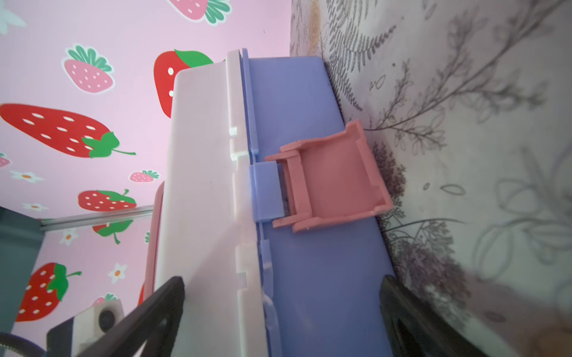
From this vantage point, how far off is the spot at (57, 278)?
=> 71.3 cm.
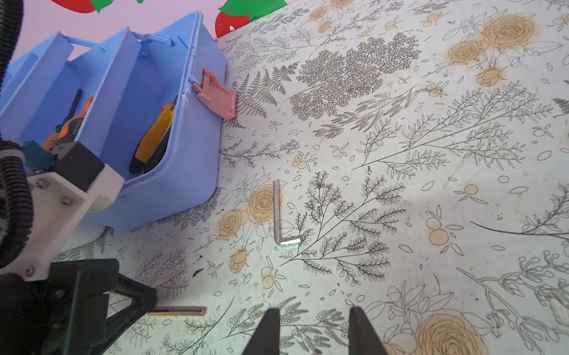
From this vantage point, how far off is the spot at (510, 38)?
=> 21.7 cm.
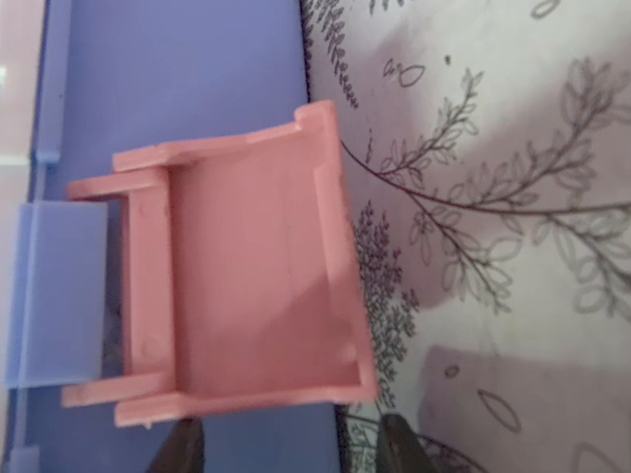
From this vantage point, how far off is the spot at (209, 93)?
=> 13.1 cm.
